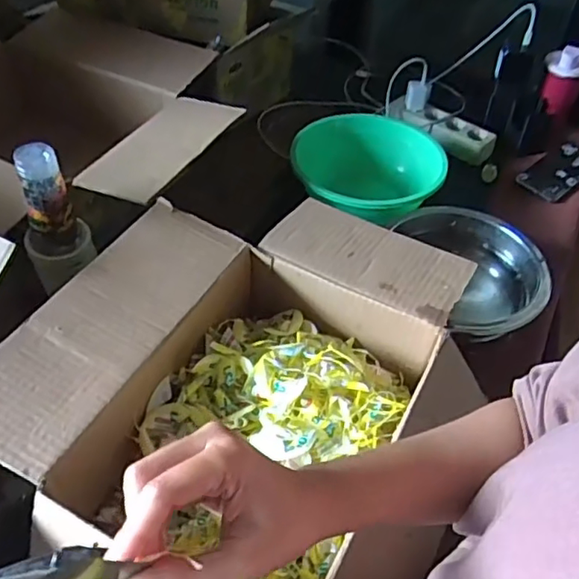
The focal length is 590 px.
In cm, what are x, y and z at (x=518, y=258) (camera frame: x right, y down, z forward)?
(30.7, -4.1, 79.1)

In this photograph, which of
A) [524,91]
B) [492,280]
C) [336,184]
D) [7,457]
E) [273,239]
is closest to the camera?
[7,457]

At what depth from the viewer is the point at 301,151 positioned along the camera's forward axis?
3.058 feet

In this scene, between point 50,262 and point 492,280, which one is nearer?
point 50,262

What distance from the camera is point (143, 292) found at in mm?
615

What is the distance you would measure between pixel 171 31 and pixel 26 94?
0.272 m

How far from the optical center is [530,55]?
1.083 meters

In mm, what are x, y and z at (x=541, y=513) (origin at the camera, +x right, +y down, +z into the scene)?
(112, 100, 257)

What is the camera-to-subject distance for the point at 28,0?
1.528m

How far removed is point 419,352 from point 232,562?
1.395 feet

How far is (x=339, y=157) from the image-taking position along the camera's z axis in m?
0.952

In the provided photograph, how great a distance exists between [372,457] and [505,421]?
0.316 feet

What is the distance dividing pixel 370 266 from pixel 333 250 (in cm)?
5.0

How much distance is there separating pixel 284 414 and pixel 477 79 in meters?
1.023

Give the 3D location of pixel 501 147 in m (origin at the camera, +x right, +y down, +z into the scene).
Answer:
(0.400, -0.268, 1.125)

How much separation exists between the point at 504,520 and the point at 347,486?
83 millimetres

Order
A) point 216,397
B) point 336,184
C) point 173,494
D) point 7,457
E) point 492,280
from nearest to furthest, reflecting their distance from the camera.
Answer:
1. point 173,494
2. point 7,457
3. point 216,397
4. point 492,280
5. point 336,184

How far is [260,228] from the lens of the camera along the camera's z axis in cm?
101.5

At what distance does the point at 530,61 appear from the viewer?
1090 mm

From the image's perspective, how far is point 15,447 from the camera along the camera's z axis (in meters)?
0.489

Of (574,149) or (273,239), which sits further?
(574,149)

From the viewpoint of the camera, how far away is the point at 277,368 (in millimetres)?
609

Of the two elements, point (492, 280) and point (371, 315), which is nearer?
point (371, 315)
